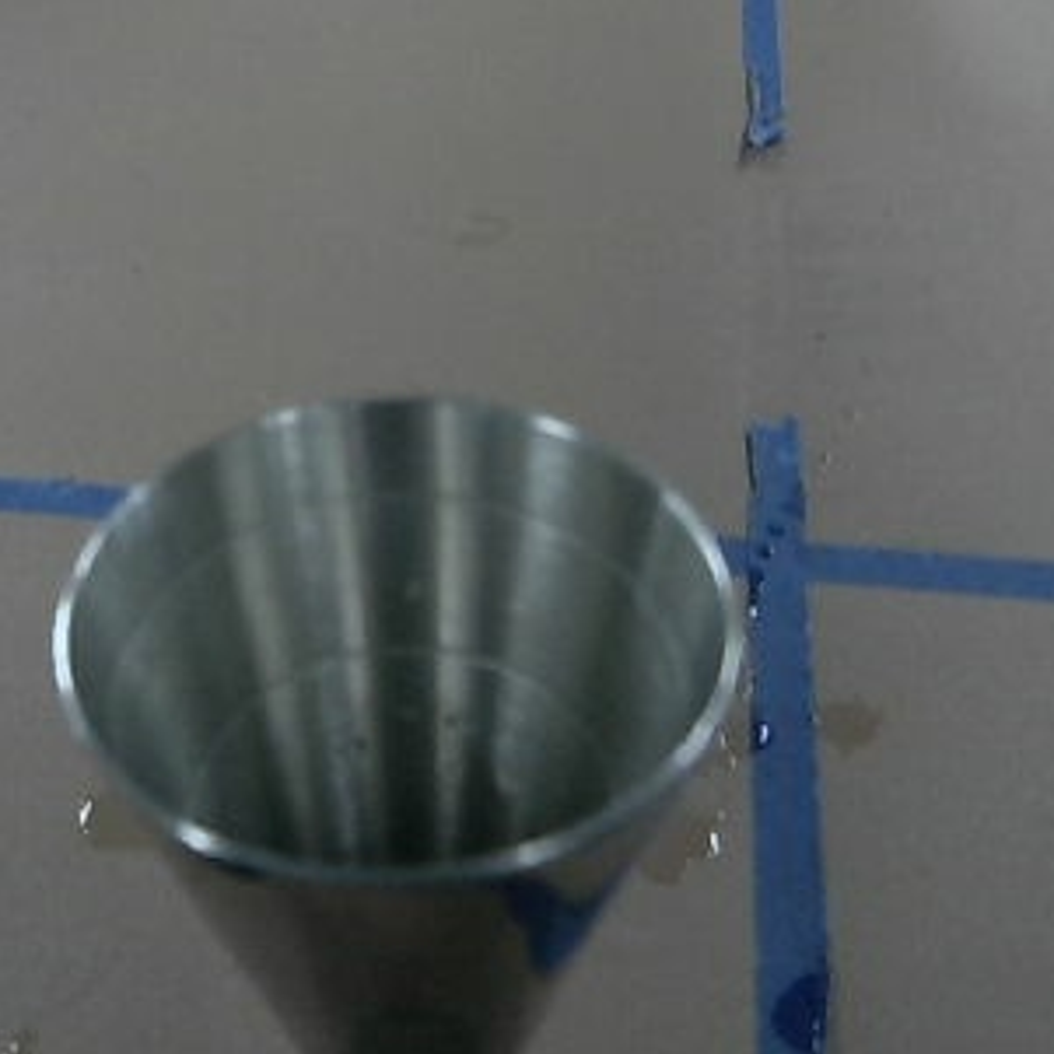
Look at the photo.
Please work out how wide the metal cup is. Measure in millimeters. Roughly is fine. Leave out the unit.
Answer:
46
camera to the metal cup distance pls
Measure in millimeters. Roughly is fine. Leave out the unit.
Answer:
146
